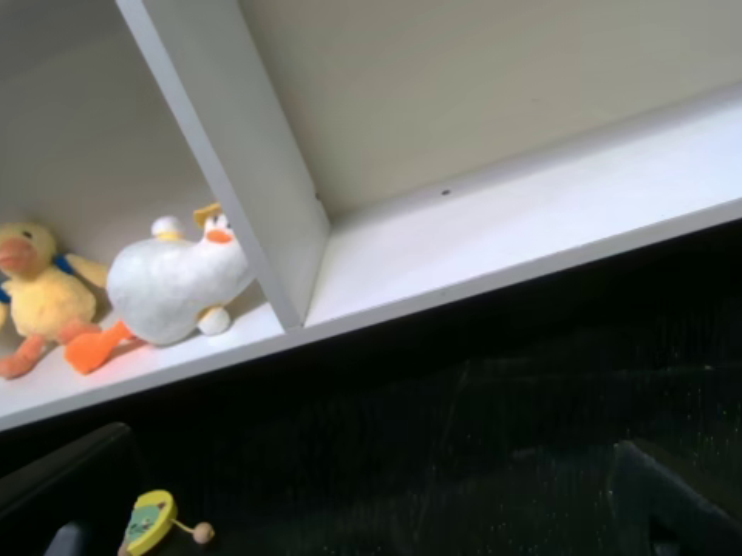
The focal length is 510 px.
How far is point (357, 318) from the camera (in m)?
0.32
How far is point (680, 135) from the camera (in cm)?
38.0
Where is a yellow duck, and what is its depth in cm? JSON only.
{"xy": [48, 300], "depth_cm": 42.5}
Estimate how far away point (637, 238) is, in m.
0.28
